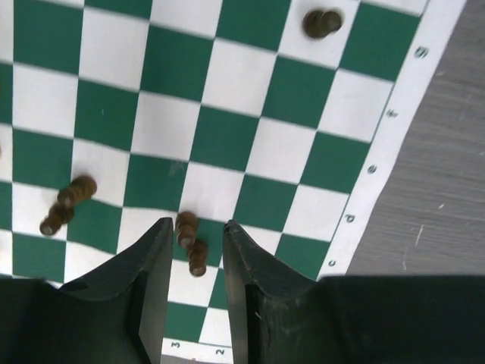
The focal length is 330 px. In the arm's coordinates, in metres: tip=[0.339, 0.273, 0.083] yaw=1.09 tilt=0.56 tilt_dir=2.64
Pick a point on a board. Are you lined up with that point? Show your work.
Board: pixel (226, 119)
Spot straight below the gripper: (195, 181)
Error right in the picture ≈ 0.020 m
Error up in the picture ≈ 0.040 m
Picture right, in the arm's axes = (cos(yaw), sin(yaw)) = (cos(1.09), sin(1.09)) = (0.462, 0.887)
Picture up, in the arm's axes = (-sin(yaw), cos(yaw)) = (-0.887, 0.462)
Move = error right * picture right + error up * picture up = 0.020 * (0.462, 0.887) + 0.040 * (-0.887, 0.462) = (-0.026, 0.036) m
Target = tip + move = (0.339, 0.273) + (-0.026, 0.036) = (0.313, 0.309) m
Length of the move = sqrt((-0.026)^2 + 0.036^2) = 0.044 m
Lined up (within 0.02 m)? 0.044 >= 0.02, so no
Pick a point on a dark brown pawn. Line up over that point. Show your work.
Dark brown pawn: pixel (79, 191)
Spot straight below the gripper: (195, 181)
Error right in the picture ≈ -0.068 m
Error up in the picture ≈ -0.001 m
Picture right, in the arm's axes = (cos(yaw), sin(yaw)) = (cos(1.09), sin(1.09)) = (0.462, 0.887)
Picture up, in the arm's axes = (-sin(yaw), cos(yaw)) = (-0.887, 0.462)
Move = error right * picture right + error up * picture up = -0.068 * (0.462, 0.887) + (-0.001) * (-0.887, 0.462) = (-0.031, -0.061) m
Target = tip + move = (0.339, 0.273) + (-0.031, -0.061) = (0.308, 0.212) m
Length of the move = sqrt((-0.031)^2 + (-0.061)^2) = 0.068 m
Already lined up (within 0.02 m)? 0.068 >= 0.02, so no
